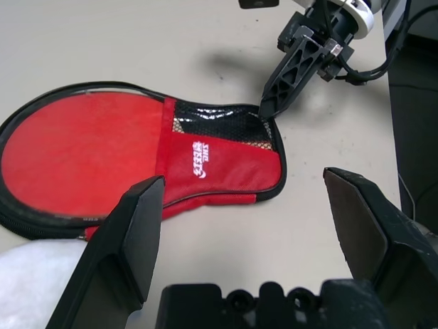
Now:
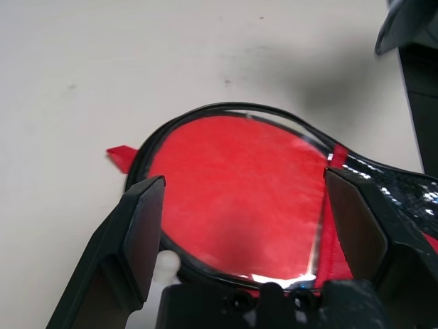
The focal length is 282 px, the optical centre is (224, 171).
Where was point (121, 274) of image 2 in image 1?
on the gripper
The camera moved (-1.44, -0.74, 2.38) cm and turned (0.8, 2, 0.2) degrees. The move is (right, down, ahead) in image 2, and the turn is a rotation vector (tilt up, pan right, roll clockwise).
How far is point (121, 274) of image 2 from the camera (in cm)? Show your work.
In image 1: it moves with the camera, so can't triangulate
Depth ≈ 7.9 cm
